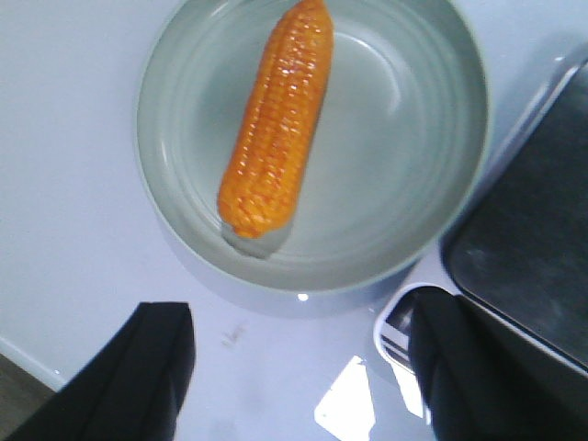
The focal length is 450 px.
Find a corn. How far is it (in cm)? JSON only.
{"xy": [277, 120], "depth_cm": 23.2}
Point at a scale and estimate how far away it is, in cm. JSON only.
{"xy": [533, 231], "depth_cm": 22.8}
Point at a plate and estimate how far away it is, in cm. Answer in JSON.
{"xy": [395, 184], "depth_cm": 26.4}
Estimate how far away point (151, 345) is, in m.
0.10
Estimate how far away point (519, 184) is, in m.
0.23
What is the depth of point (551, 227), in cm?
22.7
